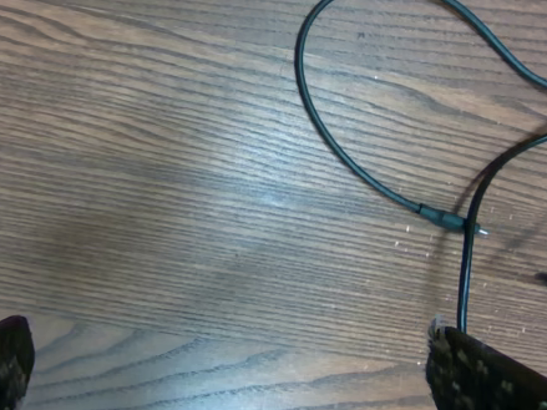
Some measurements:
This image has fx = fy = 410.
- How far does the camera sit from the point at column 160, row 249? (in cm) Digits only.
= 21.4
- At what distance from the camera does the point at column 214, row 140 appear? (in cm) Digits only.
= 21.6
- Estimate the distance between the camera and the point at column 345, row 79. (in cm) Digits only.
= 22.8
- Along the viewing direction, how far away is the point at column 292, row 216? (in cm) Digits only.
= 22.7
